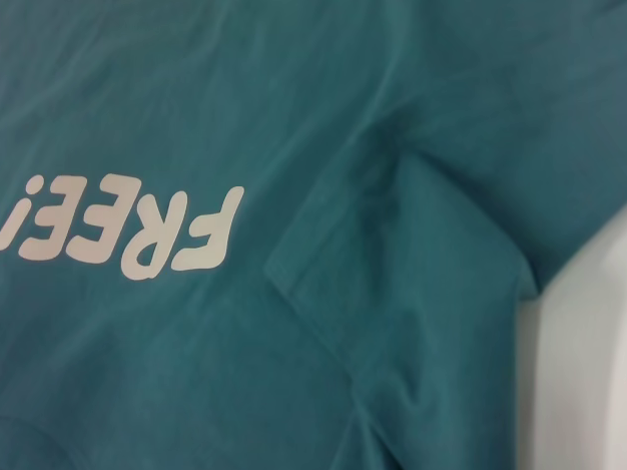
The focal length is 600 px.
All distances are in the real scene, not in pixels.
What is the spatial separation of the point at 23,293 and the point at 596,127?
30.2 cm

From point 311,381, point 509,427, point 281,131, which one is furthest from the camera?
point 281,131

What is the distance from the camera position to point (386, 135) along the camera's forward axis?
27.9cm

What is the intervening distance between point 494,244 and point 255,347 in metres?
0.109

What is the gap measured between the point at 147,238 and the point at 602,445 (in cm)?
22.9

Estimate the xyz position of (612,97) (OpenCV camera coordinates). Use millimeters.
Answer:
(116, -53, 238)

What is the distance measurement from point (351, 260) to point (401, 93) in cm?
8.4

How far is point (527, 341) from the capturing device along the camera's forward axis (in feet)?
0.712

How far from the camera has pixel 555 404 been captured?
0.674 ft

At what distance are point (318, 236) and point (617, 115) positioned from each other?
0.424ft

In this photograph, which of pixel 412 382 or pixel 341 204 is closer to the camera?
pixel 412 382

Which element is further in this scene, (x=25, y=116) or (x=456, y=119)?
(x=25, y=116)

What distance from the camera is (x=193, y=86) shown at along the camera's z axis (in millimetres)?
354

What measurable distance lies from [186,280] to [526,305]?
6.21 inches

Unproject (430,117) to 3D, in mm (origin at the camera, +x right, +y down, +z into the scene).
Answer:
(52, -52, 272)

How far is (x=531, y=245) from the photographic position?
0.746ft

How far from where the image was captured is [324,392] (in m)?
0.241

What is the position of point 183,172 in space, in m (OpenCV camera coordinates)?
(-0.070, -0.034, 0.329)

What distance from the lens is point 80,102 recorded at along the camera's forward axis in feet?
1.298

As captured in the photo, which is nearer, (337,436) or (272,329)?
(337,436)

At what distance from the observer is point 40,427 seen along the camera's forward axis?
0.975ft

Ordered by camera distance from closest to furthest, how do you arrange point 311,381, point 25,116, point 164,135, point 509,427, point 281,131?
point 509,427 < point 311,381 < point 281,131 < point 164,135 < point 25,116

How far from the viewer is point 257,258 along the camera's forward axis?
28.3 centimetres
